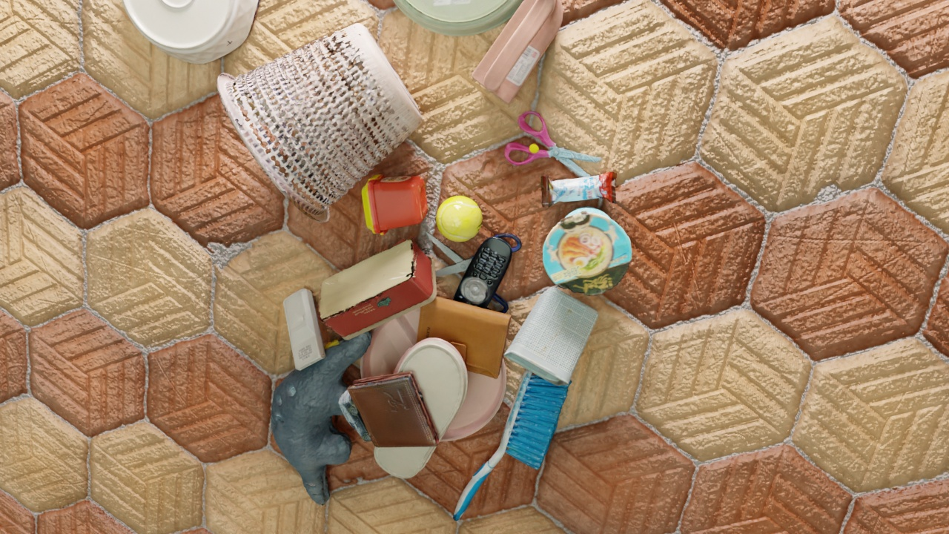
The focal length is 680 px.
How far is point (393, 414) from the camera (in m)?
0.971
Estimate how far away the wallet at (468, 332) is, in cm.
99.1
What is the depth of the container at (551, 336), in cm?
95.4
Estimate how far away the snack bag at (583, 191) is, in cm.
93.7
